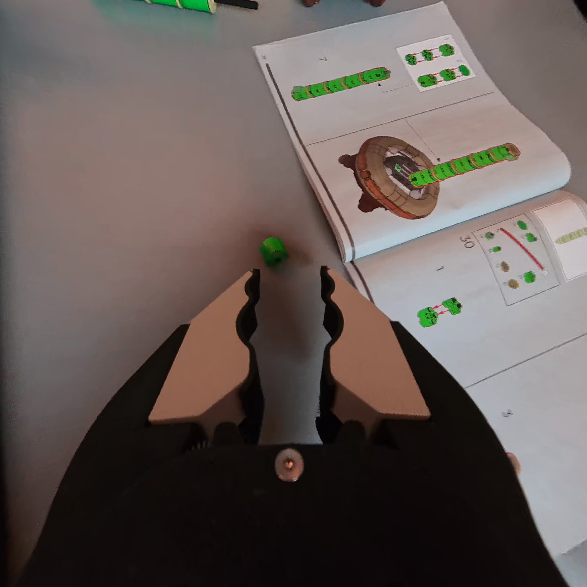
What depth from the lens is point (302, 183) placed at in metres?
0.177

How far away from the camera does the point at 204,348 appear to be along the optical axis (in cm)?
8.3

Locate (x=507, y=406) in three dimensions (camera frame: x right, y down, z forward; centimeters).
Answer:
(13.1, 6.9, 15.1)

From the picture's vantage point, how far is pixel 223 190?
0.567 feet

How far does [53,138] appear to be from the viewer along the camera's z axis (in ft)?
0.571

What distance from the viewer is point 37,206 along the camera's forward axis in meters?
0.164

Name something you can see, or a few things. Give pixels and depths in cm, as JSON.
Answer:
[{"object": "green assembled stalk", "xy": [178, 5], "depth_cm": 19.8}, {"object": "booklet", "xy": [429, 178], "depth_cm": 17.1}]

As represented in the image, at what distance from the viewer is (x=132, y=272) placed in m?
0.158

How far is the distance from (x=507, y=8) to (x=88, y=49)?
14.09 inches

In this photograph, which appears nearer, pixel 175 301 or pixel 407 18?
pixel 175 301

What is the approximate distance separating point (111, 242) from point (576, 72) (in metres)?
0.394

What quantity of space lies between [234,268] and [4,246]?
0.480 ft

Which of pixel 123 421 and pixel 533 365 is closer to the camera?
pixel 123 421

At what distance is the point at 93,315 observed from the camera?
0.498 ft

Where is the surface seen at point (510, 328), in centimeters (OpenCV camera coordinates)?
(14.1, 2.3, 16.0)

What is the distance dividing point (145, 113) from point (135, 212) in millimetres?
80

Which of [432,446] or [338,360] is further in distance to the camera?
[338,360]

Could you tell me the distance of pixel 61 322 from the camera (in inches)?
5.90
